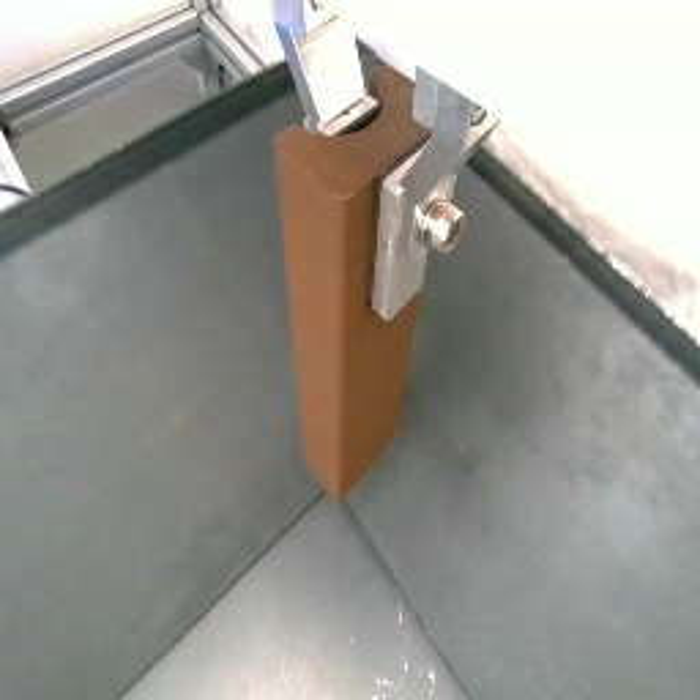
| the spot at pixel <581, 302> z distance from camera (cm) | 25 |
| the spot at pixel <206, 654> depth value (cm) | 29 |
| lens-to-spot at pixel <365, 600> distance (cm) | 31 |
| the spot at pixel <515, 200> camera range (cm) | 27 |
| the spot at pixel <296, 283> or the spot at pixel <110, 343> in front | spot at pixel <296, 283> |
| spatial distance the spot at pixel <581, 302> to the spot at pixel <515, 200> (cm) | 6 |
| the spot at pixel <348, 441> depth estimate (cm) | 20 |
